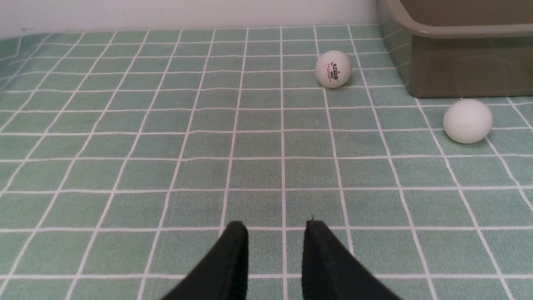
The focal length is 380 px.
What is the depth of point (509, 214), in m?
0.290
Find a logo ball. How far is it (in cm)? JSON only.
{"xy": [333, 68], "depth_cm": 40.2}
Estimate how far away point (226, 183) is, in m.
0.323
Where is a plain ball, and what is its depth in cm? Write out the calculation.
Location: (468, 121)
Edge pixels: (467, 98), (467, 143)
Size in the image = 143 − 98 = 45 px
Actual size ≈ 4.0 cm
Distance from the camera = focal length × actual size ÷ size in the image = 380 × 4.0 ÷ 45 = 33.8 cm
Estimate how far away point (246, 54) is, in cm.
49.3
